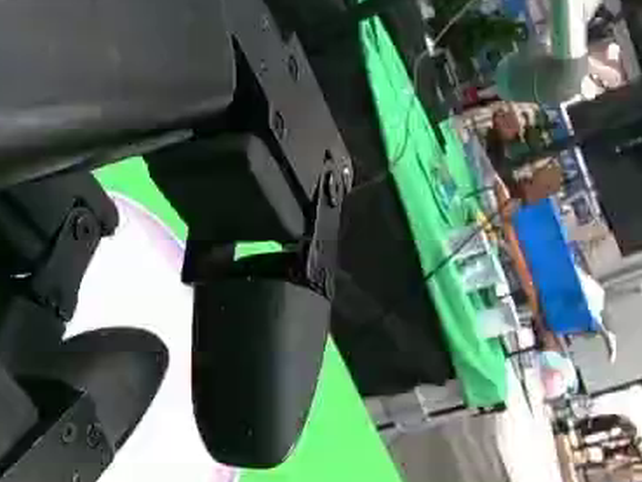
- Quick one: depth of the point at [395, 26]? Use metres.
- 1.204 metres
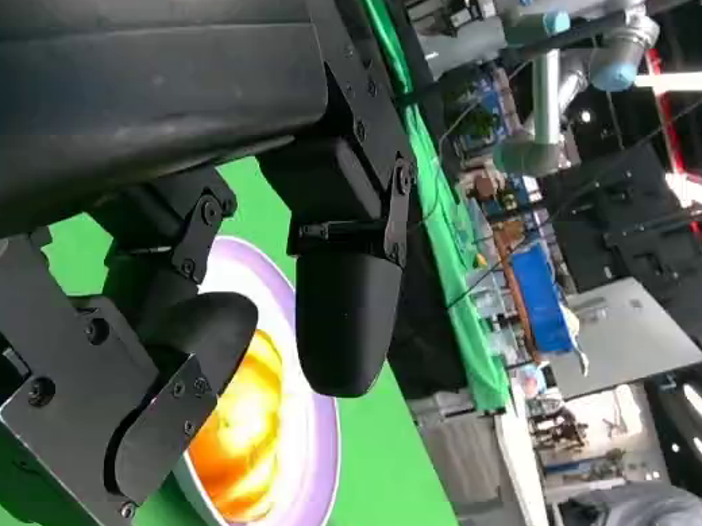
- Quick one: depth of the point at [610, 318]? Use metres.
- 1.500 metres
